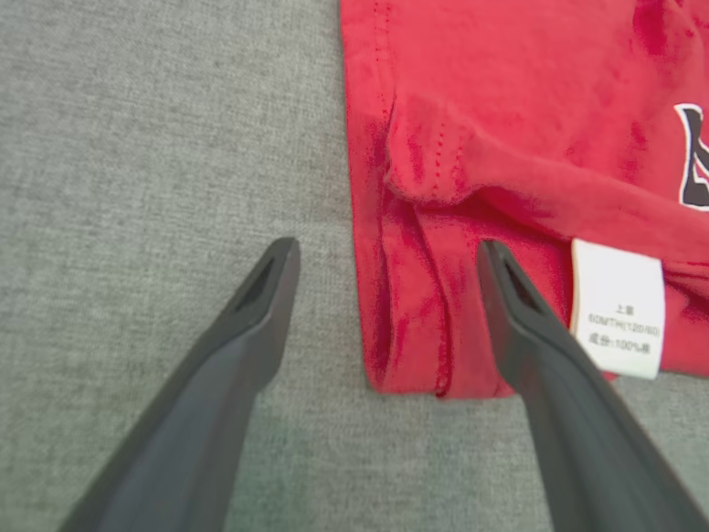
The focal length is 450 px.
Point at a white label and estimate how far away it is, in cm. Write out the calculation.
Pixel: (617, 315)
Edge pixels: (615, 373), (619, 249)
Size in the image = sqrt((619 - 615)^2 + (373 - 249)^2) = 124 px
Real size ≈ 3.3 cm
Distance from the camera = focal length * real size / size in the image = 450 * 3.3 / 124 = 12.0 cm
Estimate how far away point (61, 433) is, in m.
0.09
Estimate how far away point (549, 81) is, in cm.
16.7
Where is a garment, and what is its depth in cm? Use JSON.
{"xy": [600, 101], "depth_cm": 17.4}
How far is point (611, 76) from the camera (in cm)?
18.3
